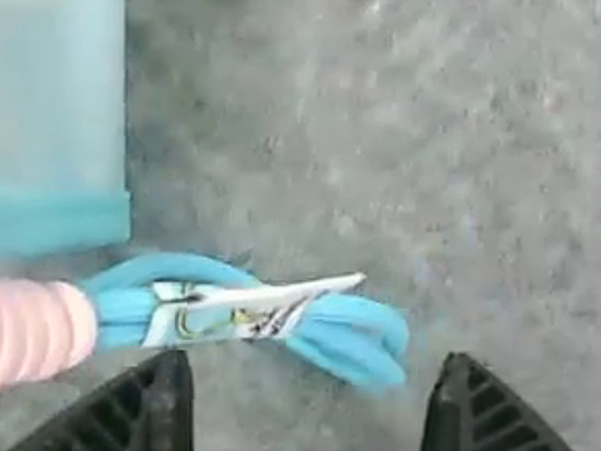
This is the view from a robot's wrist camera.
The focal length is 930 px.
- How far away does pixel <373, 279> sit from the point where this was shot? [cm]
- approximately 22.0 cm
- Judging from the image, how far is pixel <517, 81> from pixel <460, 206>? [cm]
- approximately 3.5 cm
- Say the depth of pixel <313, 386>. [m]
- approximately 0.213 m
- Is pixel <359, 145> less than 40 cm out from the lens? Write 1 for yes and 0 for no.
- 1
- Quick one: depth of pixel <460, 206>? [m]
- approximately 0.228 m
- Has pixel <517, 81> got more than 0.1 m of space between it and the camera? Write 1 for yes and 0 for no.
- 1
